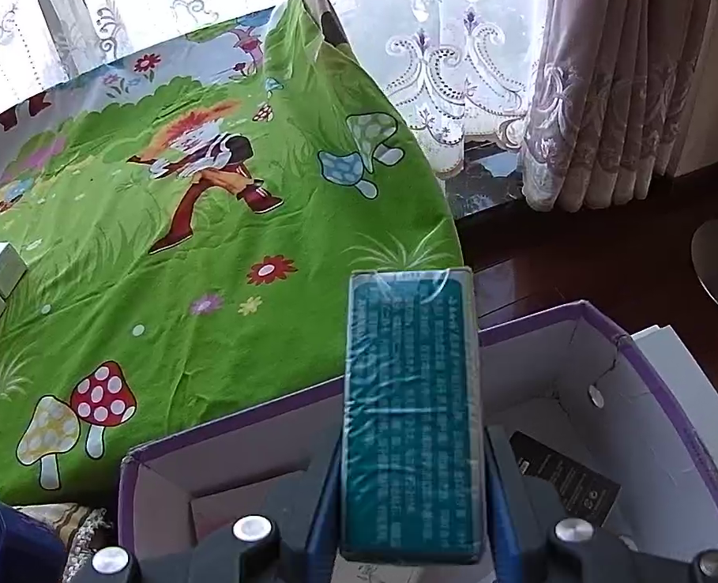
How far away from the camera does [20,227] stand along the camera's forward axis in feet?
1.54

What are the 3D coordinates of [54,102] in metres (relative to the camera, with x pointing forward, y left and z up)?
(0.613, 0.487, 0.296)

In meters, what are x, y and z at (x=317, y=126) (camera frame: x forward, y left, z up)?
(0.424, 0.040, 0.150)

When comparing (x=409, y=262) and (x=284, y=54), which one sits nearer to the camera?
(x=409, y=262)

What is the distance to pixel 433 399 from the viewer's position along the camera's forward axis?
0.10 m

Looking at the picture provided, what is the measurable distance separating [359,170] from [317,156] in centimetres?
4.5

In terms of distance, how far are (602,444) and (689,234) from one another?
1.09 meters

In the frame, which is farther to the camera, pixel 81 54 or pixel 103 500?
pixel 81 54

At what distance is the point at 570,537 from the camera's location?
0.228 ft

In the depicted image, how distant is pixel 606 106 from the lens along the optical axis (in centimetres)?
83.3

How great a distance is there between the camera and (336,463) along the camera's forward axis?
101mm

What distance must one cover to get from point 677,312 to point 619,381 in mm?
879

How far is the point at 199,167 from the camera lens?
0.45 metres

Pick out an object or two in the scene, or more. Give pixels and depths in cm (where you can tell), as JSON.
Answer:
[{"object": "open purple box", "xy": [709, 444]}, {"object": "teal carton", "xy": [411, 420], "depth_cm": 10.0}]

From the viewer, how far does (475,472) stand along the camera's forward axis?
9.2 cm

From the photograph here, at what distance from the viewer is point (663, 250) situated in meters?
1.06

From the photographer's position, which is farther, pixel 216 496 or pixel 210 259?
pixel 210 259

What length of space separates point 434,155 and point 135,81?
25.55 inches
